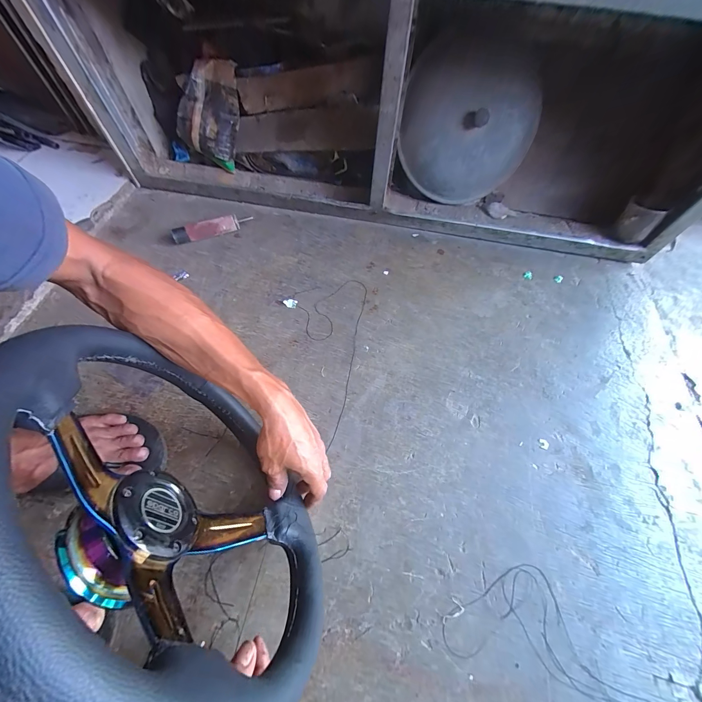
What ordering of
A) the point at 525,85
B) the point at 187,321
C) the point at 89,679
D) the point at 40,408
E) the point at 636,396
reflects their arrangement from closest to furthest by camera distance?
the point at 89,679, the point at 40,408, the point at 187,321, the point at 636,396, the point at 525,85

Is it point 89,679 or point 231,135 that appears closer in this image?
point 89,679

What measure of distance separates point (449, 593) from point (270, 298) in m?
0.543

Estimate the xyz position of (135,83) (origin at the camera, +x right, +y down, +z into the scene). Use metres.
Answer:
(-0.452, -0.560, 0.617)

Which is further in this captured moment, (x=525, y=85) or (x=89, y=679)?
(x=525, y=85)

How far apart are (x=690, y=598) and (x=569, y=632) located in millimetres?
170

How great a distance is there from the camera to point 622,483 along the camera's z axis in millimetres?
449

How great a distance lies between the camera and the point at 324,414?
1.581 feet

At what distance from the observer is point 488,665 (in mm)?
347

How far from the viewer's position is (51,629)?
11.6 cm

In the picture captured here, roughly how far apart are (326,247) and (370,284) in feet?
0.463

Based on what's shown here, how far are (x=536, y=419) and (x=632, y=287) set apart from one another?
0.417 meters

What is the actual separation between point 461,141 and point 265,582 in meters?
0.803

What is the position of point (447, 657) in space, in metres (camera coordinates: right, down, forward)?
(0.114, 0.363, 0.349)

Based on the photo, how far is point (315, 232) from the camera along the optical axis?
674mm

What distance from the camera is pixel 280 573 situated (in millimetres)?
378

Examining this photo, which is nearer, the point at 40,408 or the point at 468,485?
the point at 40,408

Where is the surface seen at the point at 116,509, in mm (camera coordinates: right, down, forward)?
(-190, 129, 240)

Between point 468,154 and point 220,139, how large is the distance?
0.537 meters

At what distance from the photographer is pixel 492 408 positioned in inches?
19.60

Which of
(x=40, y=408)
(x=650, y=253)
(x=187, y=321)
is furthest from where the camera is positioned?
(x=650, y=253)

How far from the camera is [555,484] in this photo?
44.5 cm

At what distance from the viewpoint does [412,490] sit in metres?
0.435
